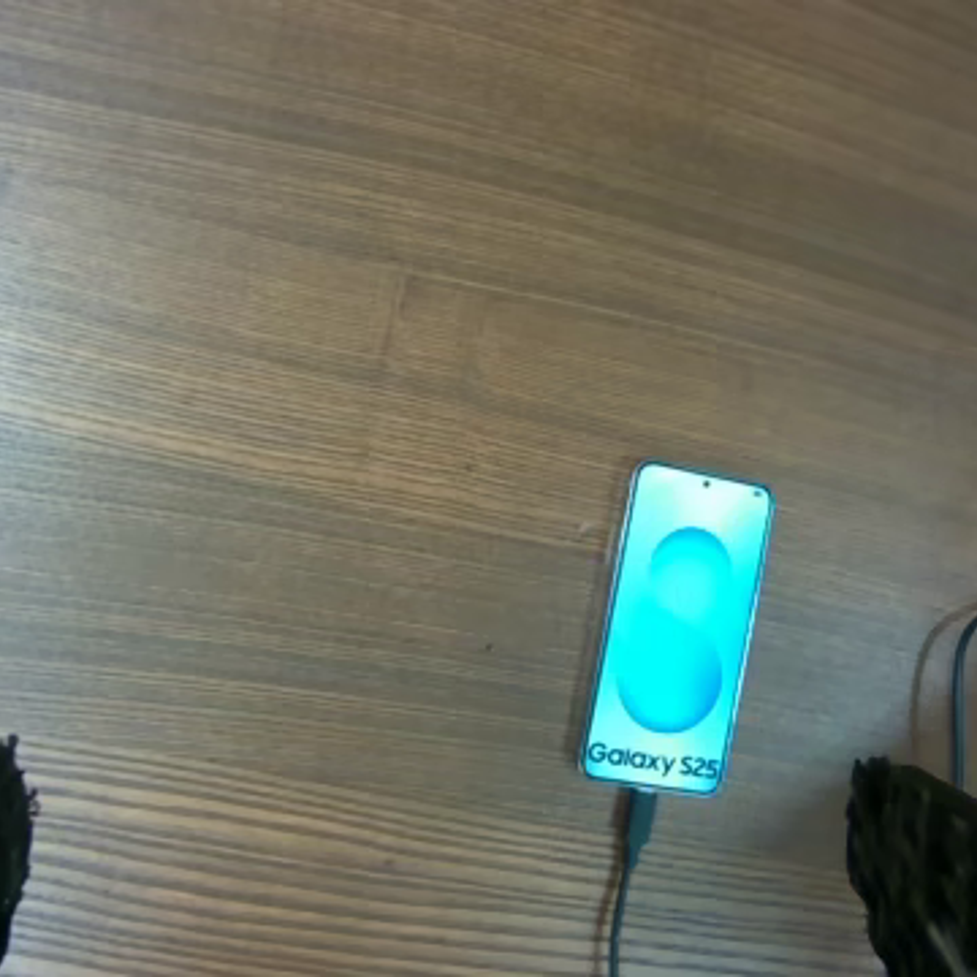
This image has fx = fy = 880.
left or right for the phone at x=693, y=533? right
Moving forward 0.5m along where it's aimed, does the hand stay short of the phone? No.
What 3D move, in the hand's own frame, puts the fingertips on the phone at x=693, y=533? Right 0.108m, then down 0.122m, then forward 0.282m.
